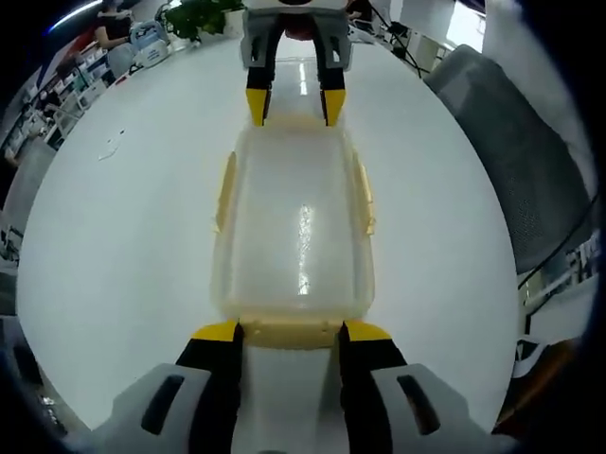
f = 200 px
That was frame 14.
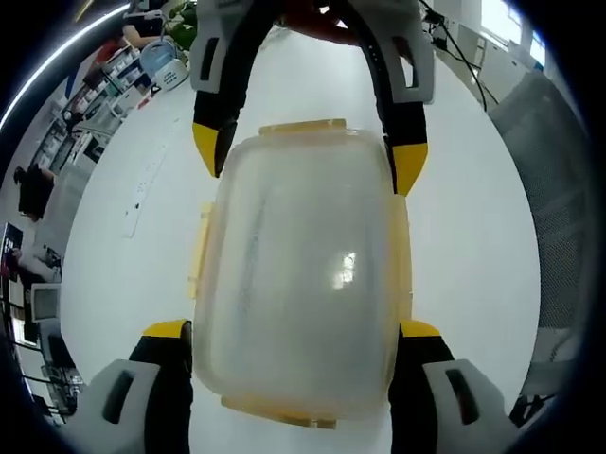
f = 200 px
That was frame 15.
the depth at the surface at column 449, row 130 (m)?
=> 0.18 m
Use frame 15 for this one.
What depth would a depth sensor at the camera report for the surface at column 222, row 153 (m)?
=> 0.12 m
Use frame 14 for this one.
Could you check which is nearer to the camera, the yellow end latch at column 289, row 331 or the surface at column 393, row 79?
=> The yellow end latch at column 289, row 331
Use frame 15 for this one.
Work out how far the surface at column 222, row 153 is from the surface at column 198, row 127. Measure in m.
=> 0.03 m
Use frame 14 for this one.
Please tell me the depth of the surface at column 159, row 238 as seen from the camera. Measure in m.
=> 0.14 m
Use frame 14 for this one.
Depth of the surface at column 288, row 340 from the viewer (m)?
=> 0.11 m
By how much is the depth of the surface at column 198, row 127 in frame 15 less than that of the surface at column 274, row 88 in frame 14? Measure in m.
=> 0.13 m
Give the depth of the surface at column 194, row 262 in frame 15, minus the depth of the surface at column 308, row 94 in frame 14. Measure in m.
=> -0.04 m
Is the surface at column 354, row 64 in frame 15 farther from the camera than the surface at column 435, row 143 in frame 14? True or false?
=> True
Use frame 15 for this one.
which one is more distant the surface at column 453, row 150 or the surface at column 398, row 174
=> The surface at column 453, row 150
